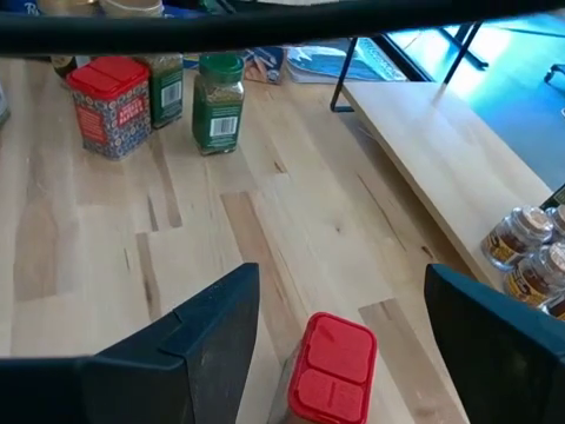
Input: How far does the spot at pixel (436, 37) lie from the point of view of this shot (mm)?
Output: 3137 millimeters or so.
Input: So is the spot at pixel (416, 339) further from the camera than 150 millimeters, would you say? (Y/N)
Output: Y
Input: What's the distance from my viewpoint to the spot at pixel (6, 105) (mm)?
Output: 409 millimeters, roughly.
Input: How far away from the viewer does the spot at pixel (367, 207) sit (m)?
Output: Roughly 0.440 meters from the viewpoint.
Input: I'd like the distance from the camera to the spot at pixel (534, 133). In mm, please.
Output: About 2442 millimeters from the camera.
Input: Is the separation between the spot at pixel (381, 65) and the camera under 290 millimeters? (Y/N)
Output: N
